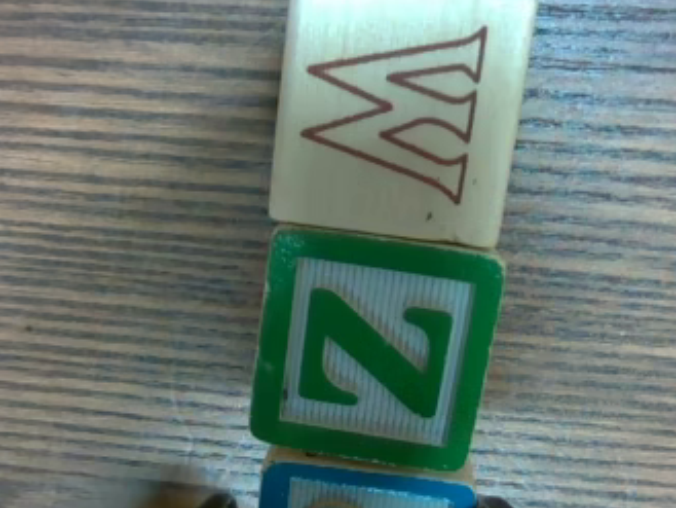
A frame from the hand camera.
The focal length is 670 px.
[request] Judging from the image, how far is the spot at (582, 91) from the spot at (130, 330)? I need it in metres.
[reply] 0.088 m
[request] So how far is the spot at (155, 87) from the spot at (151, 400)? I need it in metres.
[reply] 0.056 m
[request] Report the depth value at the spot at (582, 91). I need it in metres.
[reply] 0.107 m
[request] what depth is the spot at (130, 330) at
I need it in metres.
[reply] 0.121 m
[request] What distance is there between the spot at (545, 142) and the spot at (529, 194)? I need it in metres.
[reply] 0.009 m
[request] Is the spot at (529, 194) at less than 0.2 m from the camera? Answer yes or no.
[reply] yes
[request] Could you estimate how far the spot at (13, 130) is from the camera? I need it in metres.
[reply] 0.117 m
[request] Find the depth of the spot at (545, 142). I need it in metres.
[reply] 0.109 m
